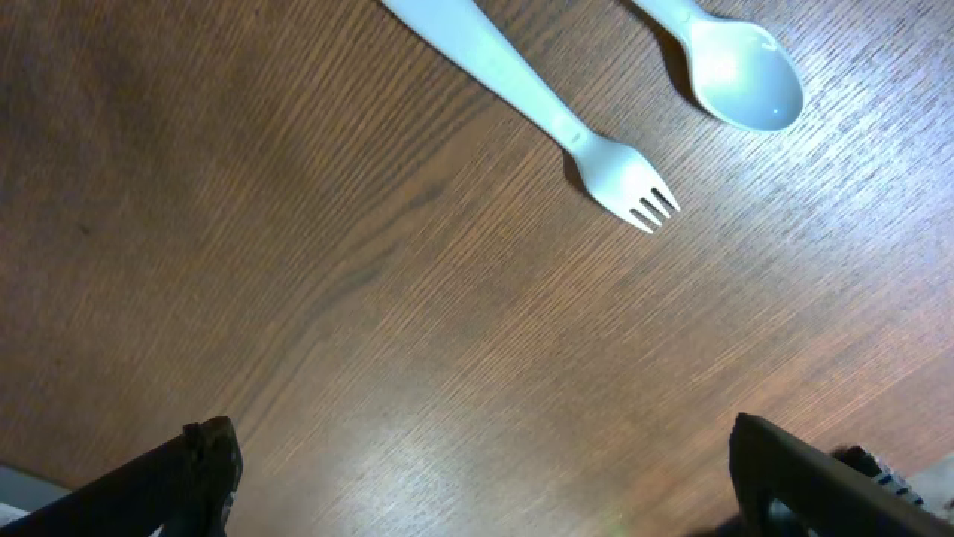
- Say which of the fork and the white spoon at 747,84 is closer to the gripper's fingertips.
(A) the fork
(B) the white spoon
- (A) the fork
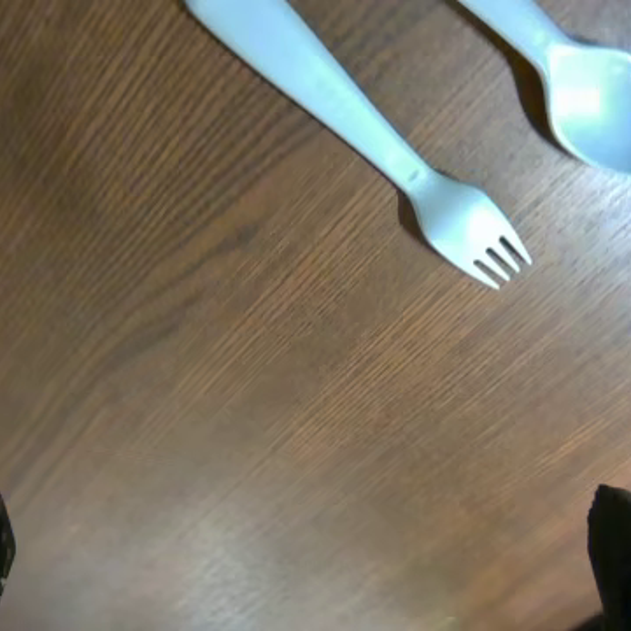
- Say which of the spoon at 612,121 and the fork is closer to the gripper's fingertips.
(A) the spoon
(B) the fork
- (B) the fork
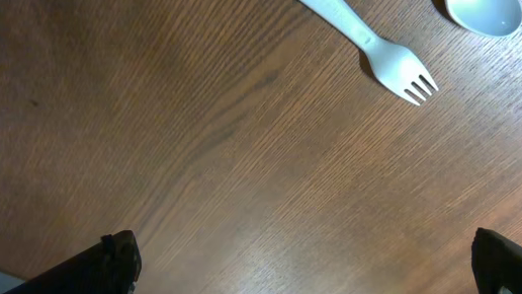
- Say which of the spoon at 484,4 and the fork is closer to the gripper's fingertips.
(A) the fork
(B) the spoon
- (A) the fork
